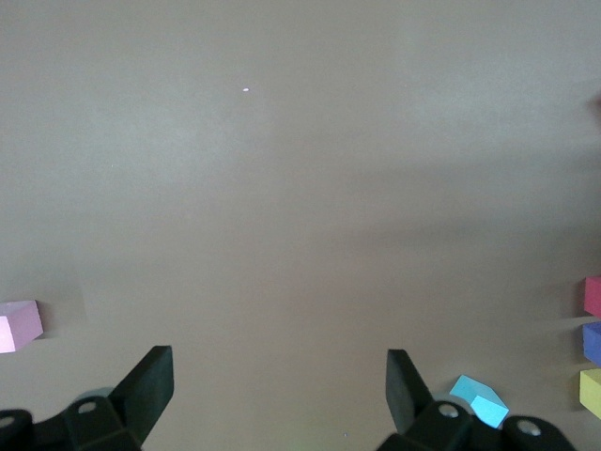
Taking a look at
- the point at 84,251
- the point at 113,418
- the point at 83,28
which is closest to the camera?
the point at 113,418

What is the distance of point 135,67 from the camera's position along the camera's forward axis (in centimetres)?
52.6

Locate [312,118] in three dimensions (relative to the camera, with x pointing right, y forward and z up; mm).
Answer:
(13, 544, 166)

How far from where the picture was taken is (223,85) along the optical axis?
0.533m

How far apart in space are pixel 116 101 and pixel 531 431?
0.606 meters

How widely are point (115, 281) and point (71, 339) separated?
135 millimetres

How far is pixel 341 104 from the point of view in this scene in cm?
54.1

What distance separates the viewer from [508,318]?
616mm

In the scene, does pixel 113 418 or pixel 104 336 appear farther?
pixel 104 336

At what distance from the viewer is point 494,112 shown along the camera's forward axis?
0.546m

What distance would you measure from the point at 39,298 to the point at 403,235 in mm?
606

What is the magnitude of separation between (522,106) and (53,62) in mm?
695

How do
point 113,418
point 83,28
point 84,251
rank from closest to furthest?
point 113,418 < point 83,28 < point 84,251

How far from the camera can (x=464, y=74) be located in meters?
0.534

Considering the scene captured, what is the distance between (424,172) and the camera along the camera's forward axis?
0.563m

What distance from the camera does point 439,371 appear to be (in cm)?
63.4

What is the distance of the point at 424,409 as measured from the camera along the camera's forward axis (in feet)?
0.358

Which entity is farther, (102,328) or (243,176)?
(102,328)

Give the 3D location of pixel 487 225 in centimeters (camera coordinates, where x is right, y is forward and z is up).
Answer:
(29.6, 58.2, 0.7)

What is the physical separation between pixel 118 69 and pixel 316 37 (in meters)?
0.292

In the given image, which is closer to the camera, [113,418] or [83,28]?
[113,418]

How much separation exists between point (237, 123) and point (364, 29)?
0.750 feet

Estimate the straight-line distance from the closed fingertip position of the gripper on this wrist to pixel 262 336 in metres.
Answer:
0.472

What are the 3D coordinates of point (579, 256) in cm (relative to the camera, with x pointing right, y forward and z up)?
(45.6, 59.5, -4.5)

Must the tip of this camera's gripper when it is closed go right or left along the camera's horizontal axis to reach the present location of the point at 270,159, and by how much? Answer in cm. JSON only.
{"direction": "left", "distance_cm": 3.9}

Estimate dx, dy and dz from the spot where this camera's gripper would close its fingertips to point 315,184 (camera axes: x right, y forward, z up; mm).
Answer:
(28, 401, 132)

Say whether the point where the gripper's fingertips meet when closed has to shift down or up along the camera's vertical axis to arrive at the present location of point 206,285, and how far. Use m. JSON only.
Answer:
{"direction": "down", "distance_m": 0.029}
